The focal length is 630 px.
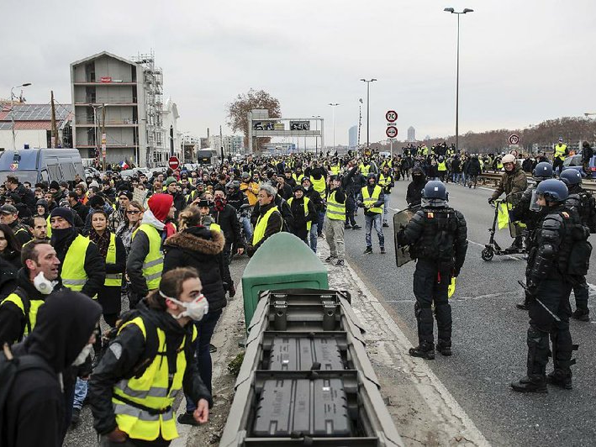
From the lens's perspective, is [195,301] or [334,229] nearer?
[195,301]

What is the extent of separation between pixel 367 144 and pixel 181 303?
69222mm

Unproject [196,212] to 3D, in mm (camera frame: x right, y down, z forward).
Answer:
(-958, -99, 5950)

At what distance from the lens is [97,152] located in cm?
6174

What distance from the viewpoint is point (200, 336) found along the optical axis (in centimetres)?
560

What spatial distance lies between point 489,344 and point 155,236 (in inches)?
160

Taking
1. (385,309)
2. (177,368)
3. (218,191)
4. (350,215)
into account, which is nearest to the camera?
(177,368)

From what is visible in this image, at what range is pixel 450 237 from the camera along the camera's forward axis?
712 centimetres

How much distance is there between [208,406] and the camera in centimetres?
382

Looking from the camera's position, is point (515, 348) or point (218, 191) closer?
point (515, 348)

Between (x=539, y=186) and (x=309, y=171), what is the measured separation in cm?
1292

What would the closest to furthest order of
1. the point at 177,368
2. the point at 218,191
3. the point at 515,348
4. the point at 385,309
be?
the point at 177,368, the point at 515,348, the point at 385,309, the point at 218,191

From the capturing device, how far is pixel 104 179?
20.7 metres

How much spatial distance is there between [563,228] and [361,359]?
293 cm

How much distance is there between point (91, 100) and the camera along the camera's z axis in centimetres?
7960

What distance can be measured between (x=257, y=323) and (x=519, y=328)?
418 centimetres

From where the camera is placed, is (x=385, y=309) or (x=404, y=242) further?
(x=385, y=309)

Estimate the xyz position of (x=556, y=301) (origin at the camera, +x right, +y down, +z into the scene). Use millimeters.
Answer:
(2506, 755, 6100)

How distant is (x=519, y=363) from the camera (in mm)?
6761

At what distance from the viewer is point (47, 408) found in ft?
7.95

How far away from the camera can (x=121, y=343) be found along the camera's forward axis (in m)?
3.48

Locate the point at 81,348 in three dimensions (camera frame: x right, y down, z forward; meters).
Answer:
(-0.91, 0.53, 2.67)

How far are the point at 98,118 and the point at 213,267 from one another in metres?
78.6
